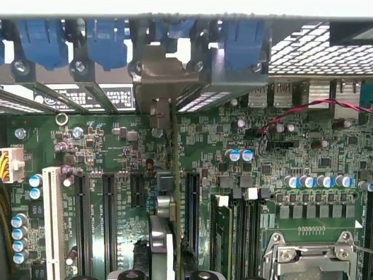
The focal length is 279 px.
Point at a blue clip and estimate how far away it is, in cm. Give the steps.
Position in the image: (42, 43)
Edge pixels: (23, 48), (63, 38)
Apparent span = √((63 - 23)² + (48 - 38)²) = 41 px
Real span ≈ 1.2 cm
Depth = focal length · real span / apparent span = 279 · 1.2 / 41 = 8.2 cm
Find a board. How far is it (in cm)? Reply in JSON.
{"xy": [107, 145], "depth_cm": 20.8}
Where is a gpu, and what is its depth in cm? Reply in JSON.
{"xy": [164, 269], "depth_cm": 13.1}
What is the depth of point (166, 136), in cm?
20.7
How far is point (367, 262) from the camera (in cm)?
22.1
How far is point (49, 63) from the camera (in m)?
0.088
